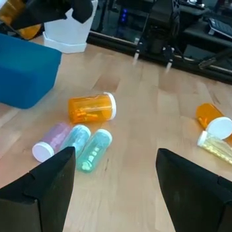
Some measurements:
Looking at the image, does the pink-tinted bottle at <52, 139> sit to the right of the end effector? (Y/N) N
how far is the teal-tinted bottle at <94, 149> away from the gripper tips roughly 17.1 cm
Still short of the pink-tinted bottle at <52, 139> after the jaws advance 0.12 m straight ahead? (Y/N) Y
